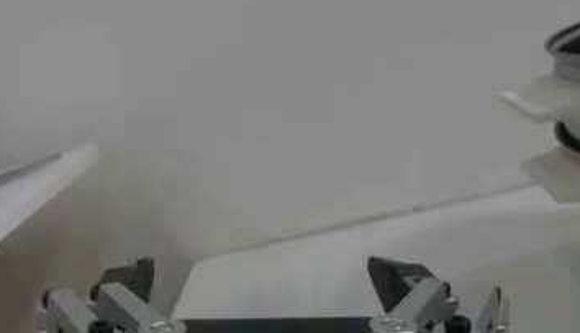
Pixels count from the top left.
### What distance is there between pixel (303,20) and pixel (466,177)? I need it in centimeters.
29.8

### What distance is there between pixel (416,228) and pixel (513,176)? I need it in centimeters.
15.3

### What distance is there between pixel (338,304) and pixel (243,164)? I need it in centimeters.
24.8

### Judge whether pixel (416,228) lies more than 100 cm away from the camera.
nope

